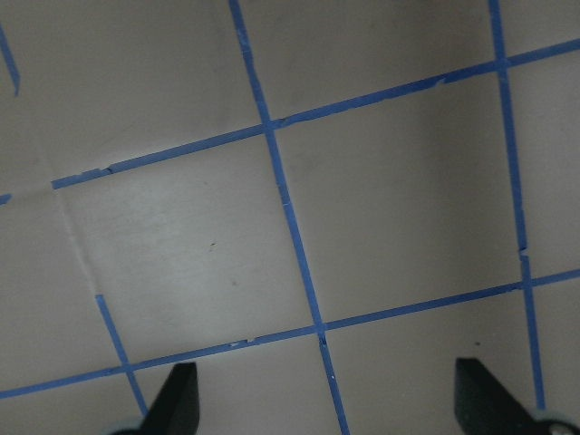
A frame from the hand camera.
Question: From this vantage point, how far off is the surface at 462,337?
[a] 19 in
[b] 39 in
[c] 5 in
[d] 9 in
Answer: a

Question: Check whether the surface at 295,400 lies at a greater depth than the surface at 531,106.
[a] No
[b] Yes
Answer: b

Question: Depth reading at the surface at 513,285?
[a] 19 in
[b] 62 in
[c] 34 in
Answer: a

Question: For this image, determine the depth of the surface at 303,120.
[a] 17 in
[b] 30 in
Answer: a

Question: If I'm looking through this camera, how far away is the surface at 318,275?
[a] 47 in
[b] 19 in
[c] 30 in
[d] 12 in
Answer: b

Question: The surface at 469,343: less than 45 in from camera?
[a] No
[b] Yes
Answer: b

